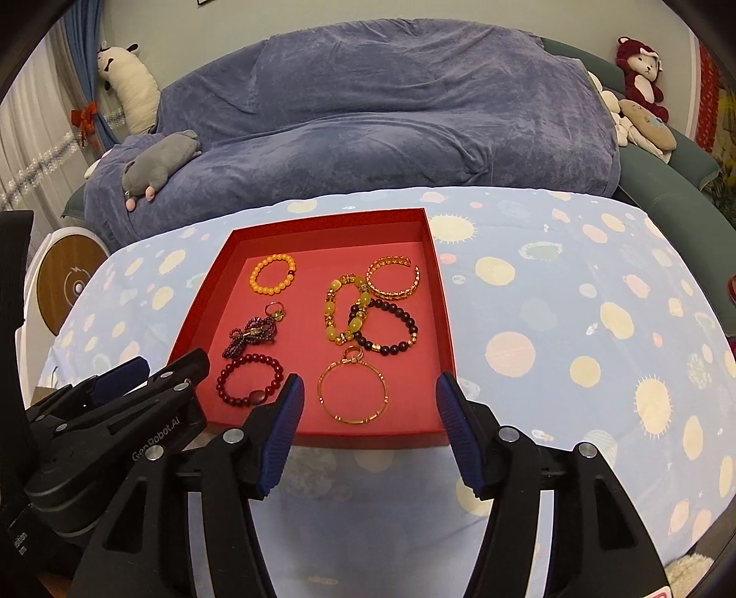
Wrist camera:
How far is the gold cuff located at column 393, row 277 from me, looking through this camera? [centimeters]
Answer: 30.4 centimeters
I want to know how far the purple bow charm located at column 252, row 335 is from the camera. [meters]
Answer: 0.264 meters
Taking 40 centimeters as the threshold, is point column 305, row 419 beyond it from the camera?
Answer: No
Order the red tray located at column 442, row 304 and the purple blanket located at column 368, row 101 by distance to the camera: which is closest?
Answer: The red tray
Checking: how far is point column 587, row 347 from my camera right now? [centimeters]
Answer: 21.7 centimeters
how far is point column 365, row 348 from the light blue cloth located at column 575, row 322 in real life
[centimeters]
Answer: 21.7 centimeters
